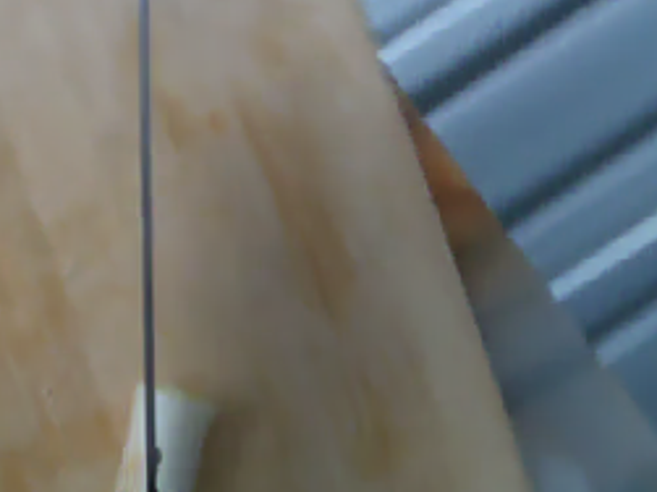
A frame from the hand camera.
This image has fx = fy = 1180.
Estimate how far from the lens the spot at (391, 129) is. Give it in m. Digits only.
0.310
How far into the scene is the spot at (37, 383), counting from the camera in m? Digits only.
0.298
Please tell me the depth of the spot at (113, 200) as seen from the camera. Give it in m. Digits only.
0.298
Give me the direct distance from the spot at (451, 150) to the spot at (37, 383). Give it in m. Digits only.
0.129
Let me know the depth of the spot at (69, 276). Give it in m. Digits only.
0.297
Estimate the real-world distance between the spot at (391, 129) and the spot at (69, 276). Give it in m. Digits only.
0.091
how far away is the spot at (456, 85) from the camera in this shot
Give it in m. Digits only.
0.333
